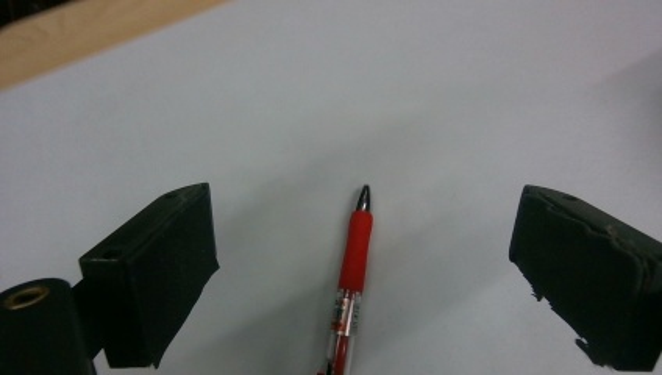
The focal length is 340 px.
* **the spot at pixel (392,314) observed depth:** 15.9 centimeters.
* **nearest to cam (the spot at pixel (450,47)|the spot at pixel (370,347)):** The spot at pixel (370,347).
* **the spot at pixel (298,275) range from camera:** 16.7 centimeters.
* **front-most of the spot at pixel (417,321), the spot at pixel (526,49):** The spot at pixel (417,321).
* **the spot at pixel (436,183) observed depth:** 18.5 centimeters.
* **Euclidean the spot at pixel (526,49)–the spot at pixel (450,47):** 5.0 centimeters.
